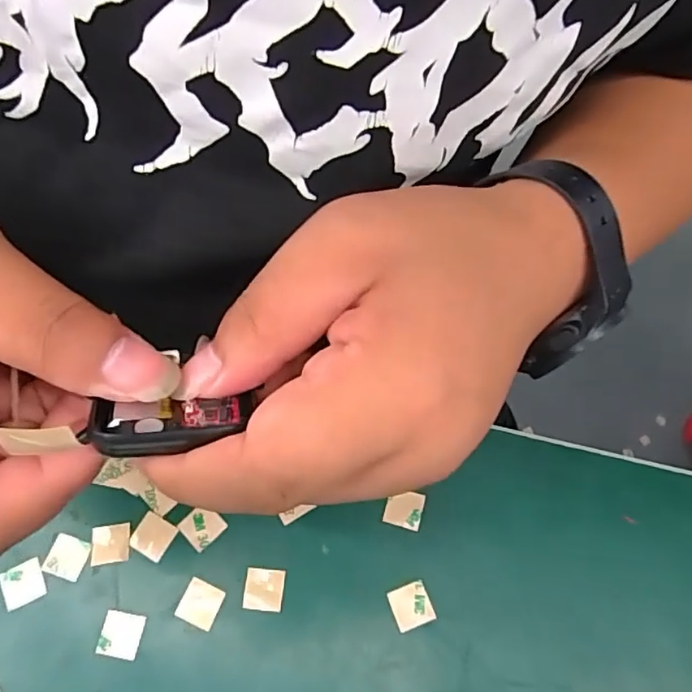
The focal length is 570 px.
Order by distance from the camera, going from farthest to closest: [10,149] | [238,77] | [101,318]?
[10,149] > [238,77] > [101,318]

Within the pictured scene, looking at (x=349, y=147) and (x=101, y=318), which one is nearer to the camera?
(x=101, y=318)

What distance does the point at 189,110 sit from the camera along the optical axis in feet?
0.650

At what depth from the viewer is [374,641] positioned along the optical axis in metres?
0.223

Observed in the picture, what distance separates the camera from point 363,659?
0.221 meters

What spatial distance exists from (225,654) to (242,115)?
7.82 inches

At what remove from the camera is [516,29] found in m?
0.176

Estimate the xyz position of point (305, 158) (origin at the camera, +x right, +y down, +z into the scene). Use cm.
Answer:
(-1.5, -6.8, 21.0)

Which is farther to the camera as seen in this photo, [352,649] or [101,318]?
[352,649]

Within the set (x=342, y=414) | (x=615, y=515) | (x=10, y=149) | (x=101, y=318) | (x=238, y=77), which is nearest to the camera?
(x=342, y=414)

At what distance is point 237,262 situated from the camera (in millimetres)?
236

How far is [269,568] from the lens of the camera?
0.765ft

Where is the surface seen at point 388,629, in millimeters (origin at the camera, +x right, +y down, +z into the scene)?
(17, 111, 225)

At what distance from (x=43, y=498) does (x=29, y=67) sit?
14.5cm

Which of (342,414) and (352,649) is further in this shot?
(352,649)

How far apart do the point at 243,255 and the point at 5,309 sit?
4.14 inches

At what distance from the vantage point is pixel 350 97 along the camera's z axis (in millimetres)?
187

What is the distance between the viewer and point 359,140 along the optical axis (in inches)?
7.83

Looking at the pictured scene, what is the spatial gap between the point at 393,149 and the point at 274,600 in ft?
0.585

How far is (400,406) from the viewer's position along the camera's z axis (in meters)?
0.134

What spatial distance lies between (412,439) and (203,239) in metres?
0.139

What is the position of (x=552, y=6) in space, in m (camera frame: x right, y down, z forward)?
(0.062, -0.102, 0.173)
